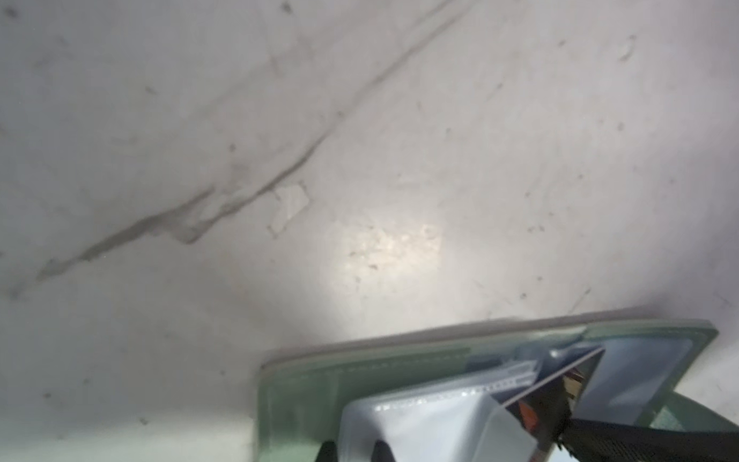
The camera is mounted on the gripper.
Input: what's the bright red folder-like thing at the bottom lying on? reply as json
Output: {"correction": "the folder-like thing is green, not bright red", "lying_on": "a pale surface with grey vein-like streaks"}
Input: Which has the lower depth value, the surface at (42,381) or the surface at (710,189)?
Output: The surface at (42,381)
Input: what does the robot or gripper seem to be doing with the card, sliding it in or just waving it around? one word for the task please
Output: inserting
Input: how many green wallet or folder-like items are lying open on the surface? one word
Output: one
